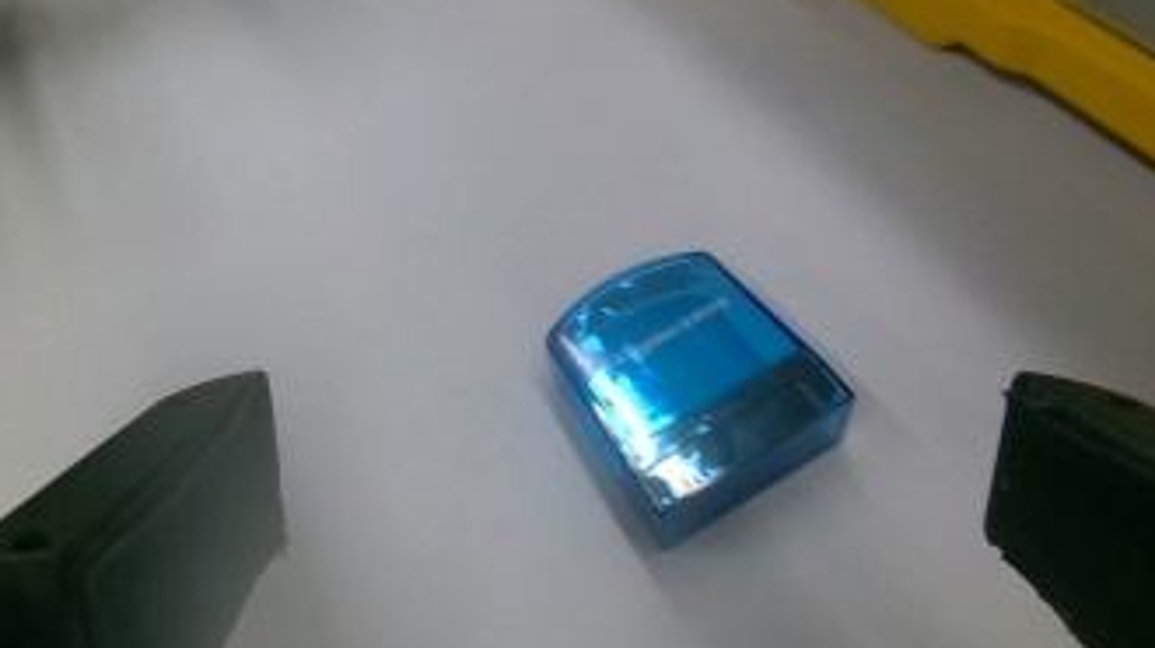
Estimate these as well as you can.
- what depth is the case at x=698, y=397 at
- About 16.5 centimetres.
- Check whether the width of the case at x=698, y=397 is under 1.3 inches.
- No.
